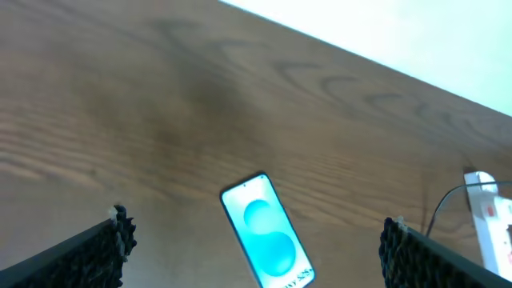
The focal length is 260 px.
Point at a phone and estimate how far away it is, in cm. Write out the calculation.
Location: (282, 266)
Edge pixels: (242, 248), (291, 224)
Size in pixels = √((291 - 242)² + (248 - 224)²) = 55 px
Physical size ≈ 7.4 cm
Distance = focal length · physical size / size in pixels = 260 · 7.4 / 55 = 35.0 cm
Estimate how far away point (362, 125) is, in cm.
48.1
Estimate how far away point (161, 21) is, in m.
0.393
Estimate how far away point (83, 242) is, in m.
0.073
